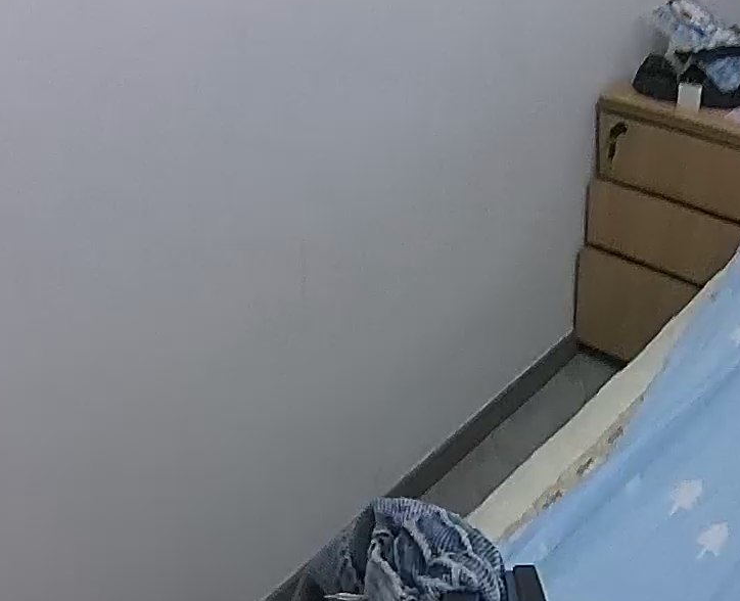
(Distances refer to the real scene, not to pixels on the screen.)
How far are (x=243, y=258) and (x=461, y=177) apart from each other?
388mm

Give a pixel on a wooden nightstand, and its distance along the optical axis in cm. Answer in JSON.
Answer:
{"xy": [663, 219], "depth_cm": 131.9}

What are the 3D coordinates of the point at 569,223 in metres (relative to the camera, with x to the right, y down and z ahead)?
(0.373, -0.150, 1.394)

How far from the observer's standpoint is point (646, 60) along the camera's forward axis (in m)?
1.31

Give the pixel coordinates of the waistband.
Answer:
(418, 546)

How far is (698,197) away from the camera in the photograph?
1.25 m

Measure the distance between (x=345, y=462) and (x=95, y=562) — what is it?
0.45 meters

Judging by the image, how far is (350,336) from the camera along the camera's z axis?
1099 mm

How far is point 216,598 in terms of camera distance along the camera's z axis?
1.08 m

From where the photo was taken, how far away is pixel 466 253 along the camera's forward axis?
3.996 ft

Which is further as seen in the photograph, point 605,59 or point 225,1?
point 605,59

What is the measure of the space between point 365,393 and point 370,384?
0.051 ft

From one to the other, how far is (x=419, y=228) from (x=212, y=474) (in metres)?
0.46

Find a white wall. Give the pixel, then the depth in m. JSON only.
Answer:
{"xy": [91, 137], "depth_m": 0.722}

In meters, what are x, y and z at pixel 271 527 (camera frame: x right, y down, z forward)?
(-0.158, 0.343, 1.122)

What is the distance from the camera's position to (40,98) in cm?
66.6

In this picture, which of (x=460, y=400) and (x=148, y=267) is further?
(x=460, y=400)

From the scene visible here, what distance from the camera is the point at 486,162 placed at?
116.7 cm

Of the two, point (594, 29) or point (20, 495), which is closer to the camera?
point (20, 495)

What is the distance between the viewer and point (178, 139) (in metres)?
0.80
